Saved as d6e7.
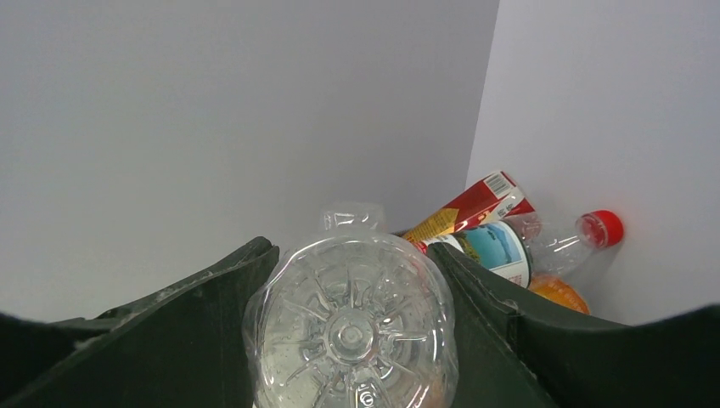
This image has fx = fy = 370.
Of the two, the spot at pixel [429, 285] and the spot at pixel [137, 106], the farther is the spot at pixel [137, 106].
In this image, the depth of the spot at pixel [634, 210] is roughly 0.306 m.
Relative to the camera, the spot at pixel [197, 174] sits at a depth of 0.472 m.
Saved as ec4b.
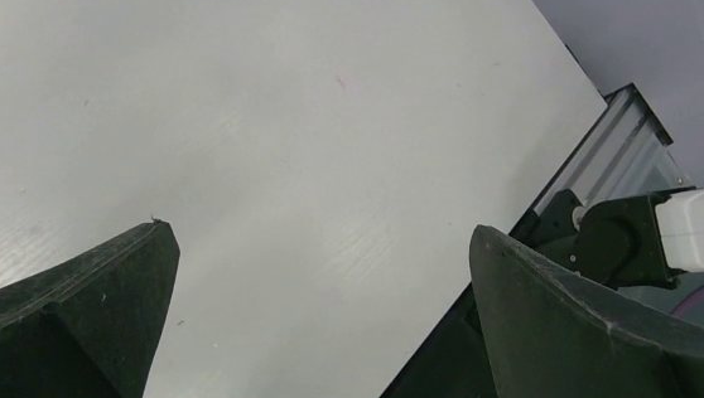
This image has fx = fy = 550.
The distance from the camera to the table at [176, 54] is 0.410 m.
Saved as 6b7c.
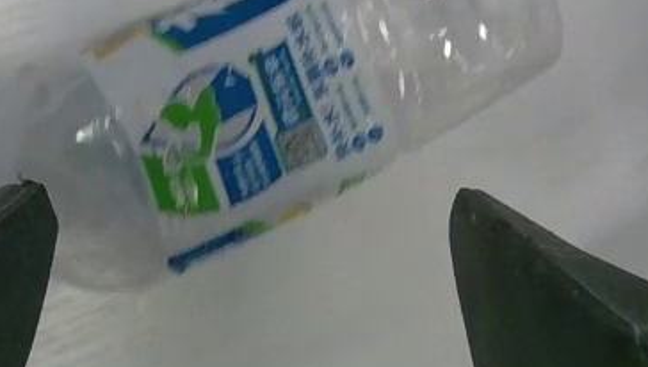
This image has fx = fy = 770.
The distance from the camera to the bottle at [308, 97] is 0.198 m.
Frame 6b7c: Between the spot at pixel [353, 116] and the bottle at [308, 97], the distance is 0.014 m.
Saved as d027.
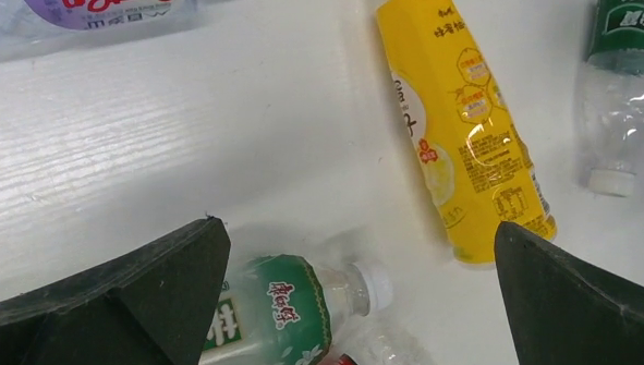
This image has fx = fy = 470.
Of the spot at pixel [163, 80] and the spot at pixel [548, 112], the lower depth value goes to the spot at pixel [163, 80].
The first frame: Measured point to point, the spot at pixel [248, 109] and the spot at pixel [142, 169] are 0.156 m apart.
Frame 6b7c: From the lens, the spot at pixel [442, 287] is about 0.303 m away.
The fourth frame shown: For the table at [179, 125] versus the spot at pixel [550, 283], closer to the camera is the spot at pixel [550, 283].
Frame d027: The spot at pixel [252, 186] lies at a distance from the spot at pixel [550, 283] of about 0.209 m.
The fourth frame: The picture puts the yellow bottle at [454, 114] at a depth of 0.264 m.
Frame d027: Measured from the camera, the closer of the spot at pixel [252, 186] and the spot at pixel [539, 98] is the spot at pixel [252, 186].
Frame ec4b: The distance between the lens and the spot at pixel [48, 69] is 0.363 m.
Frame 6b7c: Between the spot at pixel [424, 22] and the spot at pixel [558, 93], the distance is 0.120 m.
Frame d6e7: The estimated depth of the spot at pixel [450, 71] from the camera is 0.454 m.
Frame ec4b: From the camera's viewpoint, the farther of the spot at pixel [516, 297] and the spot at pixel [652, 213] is the spot at pixel [652, 213].
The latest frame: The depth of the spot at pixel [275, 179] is 0.289 m.
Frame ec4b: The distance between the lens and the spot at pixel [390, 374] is 0.437 m.
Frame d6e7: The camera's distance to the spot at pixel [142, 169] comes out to 0.454 m.
